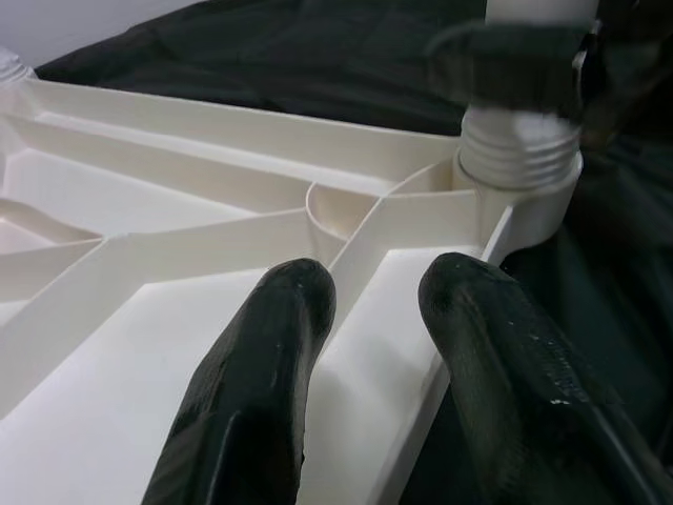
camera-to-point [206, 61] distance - 0.37 m
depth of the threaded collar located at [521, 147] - 0.15 m
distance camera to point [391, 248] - 0.19 m
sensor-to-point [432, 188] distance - 0.19 m
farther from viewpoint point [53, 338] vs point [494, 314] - point [53, 338]
